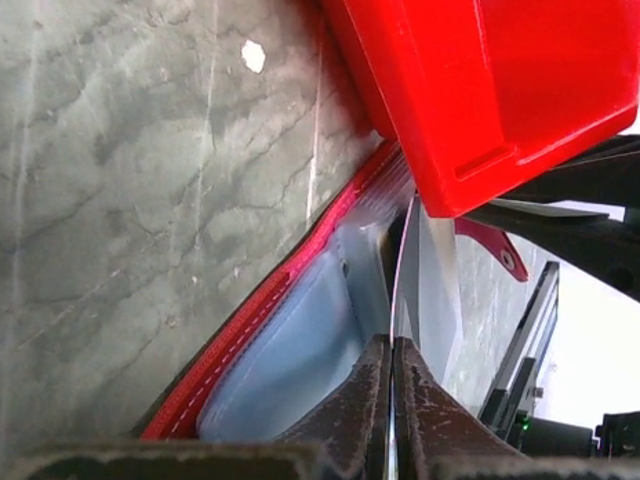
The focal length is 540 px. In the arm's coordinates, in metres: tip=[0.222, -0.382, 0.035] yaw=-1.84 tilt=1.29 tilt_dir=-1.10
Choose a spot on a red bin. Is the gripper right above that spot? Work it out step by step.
Red bin: pixel (450, 29)
Where the gripper would land: (343, 341)
Offset right in the image ~ -0.012 m (measured in the arm's xy plane; from this camera angle, the point appears right of the landing spot)
Offset up in the image ~ 0.079 m
Image right, in the arm's axes = (cos(yaw), sin(yaw)) = (cos(-1.84), sin(-1.84)) = (-0.266, -0.964)
Image up, in the arm's axes = (-sin(yaw), cos(yaw)) = (0.964, -0.266)
Move = offset right * image right + offset up * image up = -0.012 * (-0.266, -0.964) + 0.079 * (0.964, -0.266) = (0.079, -0.009) m
Target = tip + move = (0.222, -0.382) + (0.079, -0.009) = (0.301, -0.391) m
Length of the move = sqrt(0.079**2 + (-0.009)**2) = 0.080 m
Lined up (within 0.02 m)? 0.080 >= 0.02, so no
